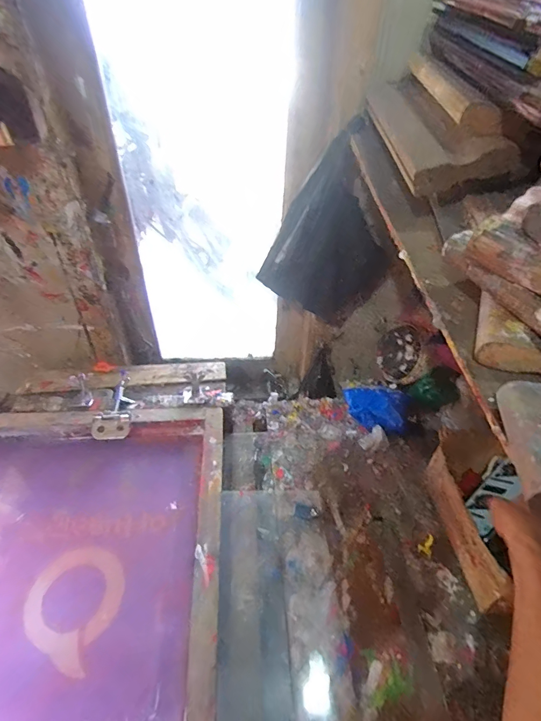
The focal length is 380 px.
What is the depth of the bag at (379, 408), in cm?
73.9
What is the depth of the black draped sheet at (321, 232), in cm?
66.2
